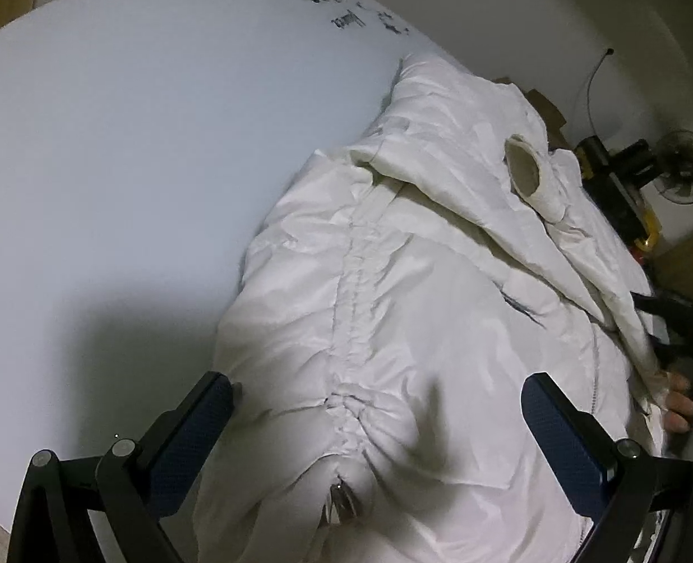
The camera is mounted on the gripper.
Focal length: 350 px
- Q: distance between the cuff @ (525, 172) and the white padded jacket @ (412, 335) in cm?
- 24.3 cm.
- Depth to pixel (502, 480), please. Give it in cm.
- 15.2 cm.
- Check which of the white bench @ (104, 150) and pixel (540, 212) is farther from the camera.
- Pixel (540, 212).
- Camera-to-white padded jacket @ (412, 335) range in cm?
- 16.2 cm.
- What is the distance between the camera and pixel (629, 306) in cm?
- 27.6 cm.
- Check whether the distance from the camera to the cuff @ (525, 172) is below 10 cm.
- No.
